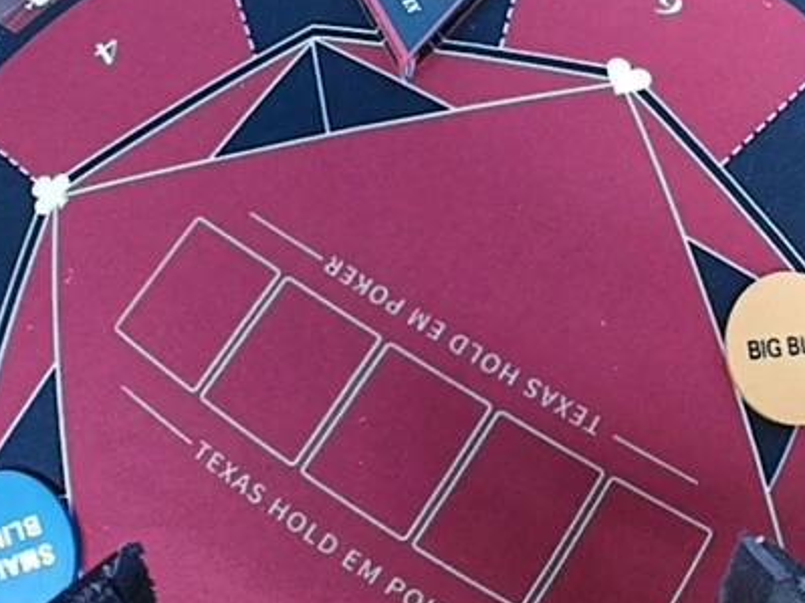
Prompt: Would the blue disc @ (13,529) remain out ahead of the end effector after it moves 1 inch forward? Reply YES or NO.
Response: YES.

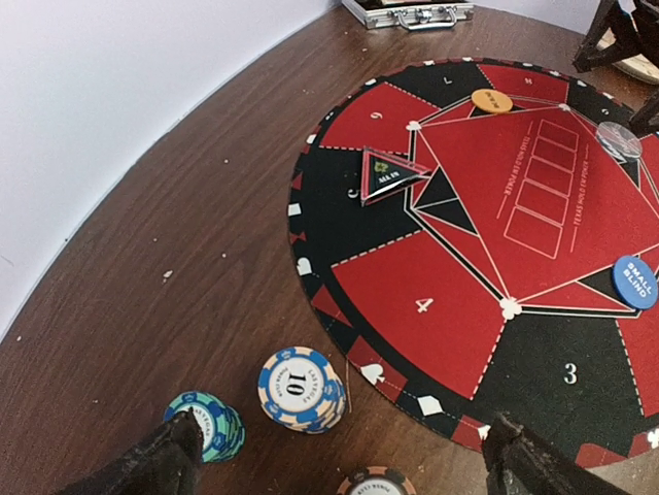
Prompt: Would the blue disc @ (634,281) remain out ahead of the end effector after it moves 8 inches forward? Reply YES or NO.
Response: NO.

